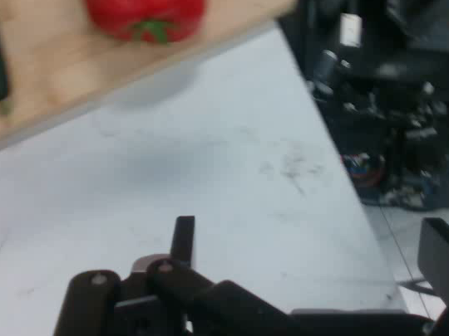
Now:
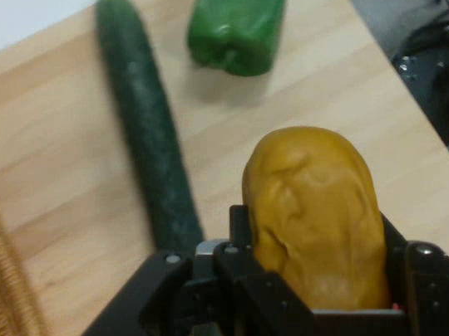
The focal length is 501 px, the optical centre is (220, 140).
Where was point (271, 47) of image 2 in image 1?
out of view
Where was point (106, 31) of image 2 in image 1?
out of view
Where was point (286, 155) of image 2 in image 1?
out of view
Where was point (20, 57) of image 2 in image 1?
out of view
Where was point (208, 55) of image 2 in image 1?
out of view
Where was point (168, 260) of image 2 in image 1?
on the gripper
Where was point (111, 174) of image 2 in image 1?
out of view
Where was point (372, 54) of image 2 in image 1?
out of view
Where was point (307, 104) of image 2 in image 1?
out of view
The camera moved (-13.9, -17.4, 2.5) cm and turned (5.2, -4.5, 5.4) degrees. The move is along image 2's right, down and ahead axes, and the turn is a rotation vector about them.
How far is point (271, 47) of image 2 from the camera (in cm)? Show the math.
Same point in image 1: out of view, so can't triangulate
Estimated depth: about 34.9 cm
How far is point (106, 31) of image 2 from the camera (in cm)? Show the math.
Same point in image 1: out of view, so can't triangulate
Estimated depth: about 38.1 cm
